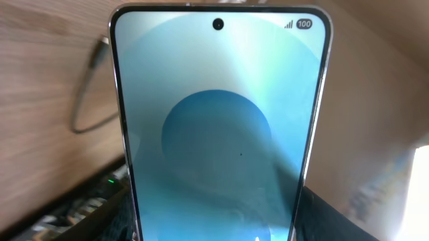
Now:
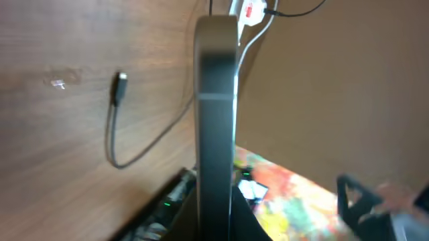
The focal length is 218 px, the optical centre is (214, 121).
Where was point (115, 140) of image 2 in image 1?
[80, 103]
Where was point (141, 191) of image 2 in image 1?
[88, 163]
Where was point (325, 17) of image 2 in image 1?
hidden
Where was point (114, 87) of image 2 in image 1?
[96, 50]
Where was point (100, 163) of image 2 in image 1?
[58, 122]
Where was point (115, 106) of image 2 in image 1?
[91, 69]
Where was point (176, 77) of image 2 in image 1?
hidden
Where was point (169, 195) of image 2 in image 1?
[114, 173]
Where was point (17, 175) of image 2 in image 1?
out of view
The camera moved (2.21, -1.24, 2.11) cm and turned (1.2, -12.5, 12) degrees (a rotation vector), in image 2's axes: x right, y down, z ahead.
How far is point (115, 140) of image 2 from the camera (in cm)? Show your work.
Match in image 1: (80, 103)
Lens distortion: small
With the camera's turn undone = (80, 103) rotated by (-1.2, 12.5, -12) degrees = (138, 130)
Shift in x = 138 - 115 = 23 px
Pixels from centre = 138 - 214 = -76 px
Depth = (focal length · move right - pixels from centre · move ahead) / shift = (218 · 2.21 - (-76) · 2.11) / 23 = (481.78 - (-160.36)) / 23 = 642.14 / 23 = 27.9 cm
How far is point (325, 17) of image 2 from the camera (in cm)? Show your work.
Match in image 1: hidden, so can't triangulate
Depth ≈ 74.2 cm
